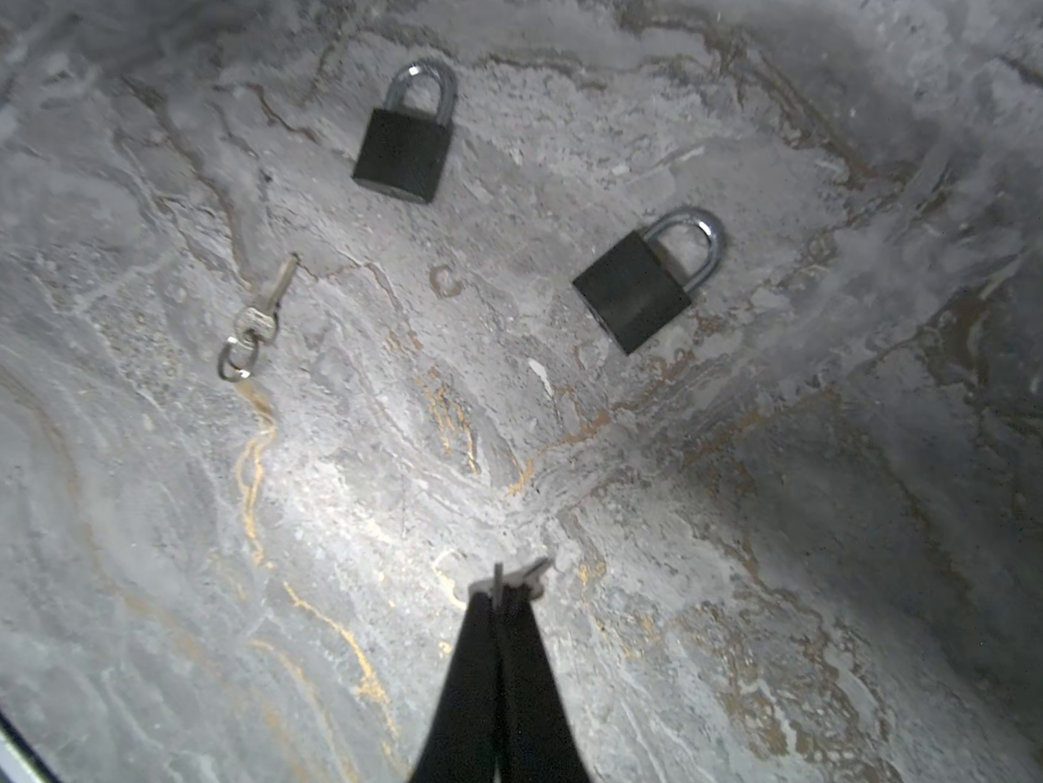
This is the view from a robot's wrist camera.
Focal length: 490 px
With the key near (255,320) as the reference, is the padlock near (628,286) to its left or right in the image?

Right.

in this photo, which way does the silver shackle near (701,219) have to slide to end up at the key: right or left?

Left.

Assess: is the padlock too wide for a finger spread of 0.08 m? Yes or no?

No.

